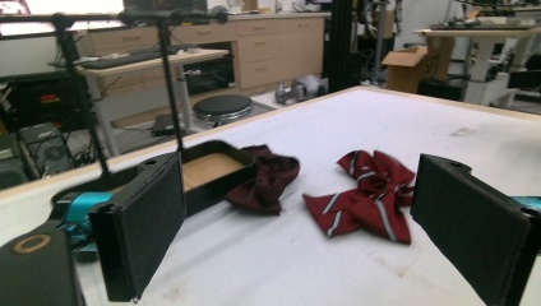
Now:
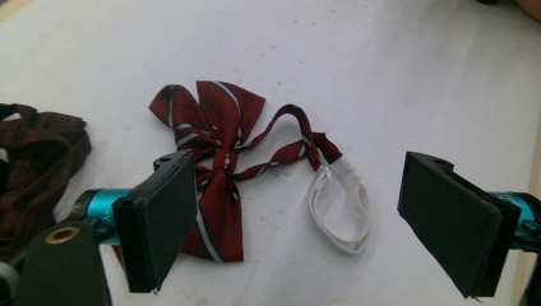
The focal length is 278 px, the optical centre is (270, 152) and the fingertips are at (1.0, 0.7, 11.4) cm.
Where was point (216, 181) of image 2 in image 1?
[389, 196]
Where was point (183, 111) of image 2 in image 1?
[364, 162]
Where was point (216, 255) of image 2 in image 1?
[392, 236]
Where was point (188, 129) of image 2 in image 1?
[367, 169]
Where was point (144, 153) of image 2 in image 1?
[330, 183]
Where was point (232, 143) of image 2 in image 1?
[398, 182]
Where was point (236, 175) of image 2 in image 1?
[401, 197]
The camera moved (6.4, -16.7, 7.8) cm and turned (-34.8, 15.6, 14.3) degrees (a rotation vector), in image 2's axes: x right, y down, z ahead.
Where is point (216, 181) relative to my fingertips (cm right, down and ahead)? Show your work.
In image 1: (389, 196)
Lens distortion: small
With the camera's turn undone = (389, 196) rotated by (34.8, -15.6, -14.3) degrees = (299, -2)
Shift in y = -2 - 181 = -183 px
Pixels from centre = -2 - 152 = -154 px
Depth = (focal length · move down - pixels from centre · move ahead) / shift = (278 · (-16.7) - (-154) · 7.8) / (-183) = (-4642.6 - (-1201.2)) / (-183) = -3441.4 / (-183) = 18.8 cm
Right of the camera = (x - centre x) · depth / focal length = (216 - 270) · 18.8 / 278 = -3.7 cm
Down from the camera = (y - centre y) · depth / focal length = (181 - 152) · 18.8 / 278 = 2.0 cm
Offset = (right, down, depth) - fingertips = (-3.7, 2.0, 18.8) - (1.0, 0.7, 11.4) = (-4.7, 1.3, 7.4) cm
Would the fingertips close on that exact spot? no
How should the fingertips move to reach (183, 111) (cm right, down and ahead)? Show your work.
In image 1: (364, 162)
Lens distortion: small
With the camera's turn undone = (364, 162) rotated by (34.8, -15.6, -14.3) degrees = (270, -40)
Shift in y = -40 - 111 = -151 px
Pixels from centre = -40 - 152 = -192 px
Depth = (focal length · move down - pixels from centre · move ahead) / shift = (278 · (-16.7) - (-192) · 7.8) / (-151) = (-4642.6 - (-1497.6)) / (-151) = -3145 / (-151) = 20.8 cm
Right of the camera = (x - centre x) · depth / focal length = (183 - 270) · 20.8 / 278 = -6.5 cm
Down from the camera = (y - centre y) · depth / focal length = (111 - 152) · 20.8 / 278 = -3.1 cm
Offset = (right, down, depth) - fingertips = (-6.5, -3.1, 20.8) - (1.0, 0.7, 11.4) = (-7.5, -3.8, 9.4) cm
Would the fingertips close on that exact spot? no
